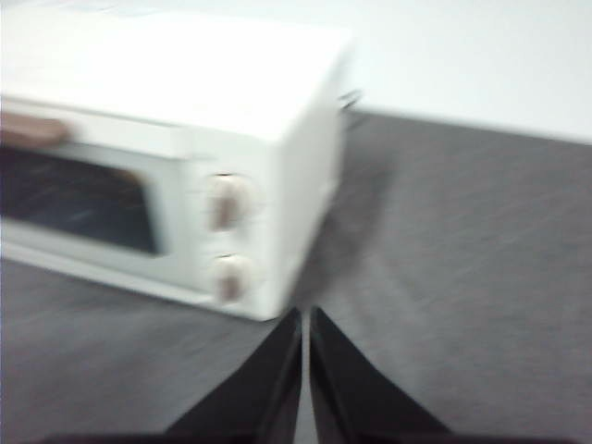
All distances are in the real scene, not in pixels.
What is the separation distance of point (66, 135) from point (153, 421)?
0.709 ft

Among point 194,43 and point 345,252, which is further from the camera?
point 345,252

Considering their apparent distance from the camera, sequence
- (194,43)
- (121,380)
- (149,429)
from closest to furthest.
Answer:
(149,429), (121,380), (194,43)

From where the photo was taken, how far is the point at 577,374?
1.165 feet

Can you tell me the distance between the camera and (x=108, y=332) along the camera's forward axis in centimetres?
37.7

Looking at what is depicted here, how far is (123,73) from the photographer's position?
1.021 feet

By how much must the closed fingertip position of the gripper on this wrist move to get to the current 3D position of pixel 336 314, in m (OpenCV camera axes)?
(0.030, 0.060, 0.274)

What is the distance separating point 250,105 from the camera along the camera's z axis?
278mm

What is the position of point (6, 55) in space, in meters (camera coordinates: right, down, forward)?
(-0.239, -0.134, 0.336)

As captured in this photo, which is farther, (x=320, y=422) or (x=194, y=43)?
(x=194, y=43)

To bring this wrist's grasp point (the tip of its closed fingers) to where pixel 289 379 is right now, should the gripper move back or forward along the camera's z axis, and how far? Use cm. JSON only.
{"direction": "back", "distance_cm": 3.3}

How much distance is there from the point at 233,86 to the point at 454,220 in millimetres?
328

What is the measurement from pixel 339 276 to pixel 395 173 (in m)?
0.21

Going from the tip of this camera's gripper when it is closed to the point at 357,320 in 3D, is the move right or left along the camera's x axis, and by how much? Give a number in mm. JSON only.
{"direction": "right", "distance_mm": 50}

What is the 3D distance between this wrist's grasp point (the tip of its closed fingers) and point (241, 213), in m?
0.17

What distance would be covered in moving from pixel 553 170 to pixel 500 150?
0.08 meters

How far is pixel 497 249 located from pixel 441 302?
112 mm

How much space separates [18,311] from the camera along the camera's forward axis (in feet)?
1.29

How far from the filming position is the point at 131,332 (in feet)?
1.24

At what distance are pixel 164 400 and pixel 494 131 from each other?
0.62m

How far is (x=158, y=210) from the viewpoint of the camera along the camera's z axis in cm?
31.9

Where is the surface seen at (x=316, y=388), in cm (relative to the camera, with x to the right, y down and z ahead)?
(0.3, 4.2, 10.5)

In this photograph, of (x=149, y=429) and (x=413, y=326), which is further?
(x=413, y=326)

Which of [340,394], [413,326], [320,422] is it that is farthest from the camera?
[413,326]

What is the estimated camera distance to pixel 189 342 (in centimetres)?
37.1

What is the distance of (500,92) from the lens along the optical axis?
649mm

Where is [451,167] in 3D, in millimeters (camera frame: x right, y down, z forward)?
(212, -75, 597)
